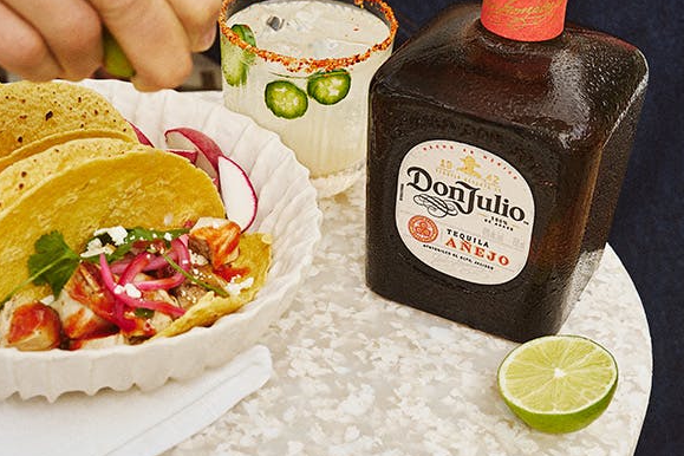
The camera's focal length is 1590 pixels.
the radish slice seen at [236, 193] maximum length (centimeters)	3.3
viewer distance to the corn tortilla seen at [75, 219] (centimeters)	63.4
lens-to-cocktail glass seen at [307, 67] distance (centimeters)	72.0
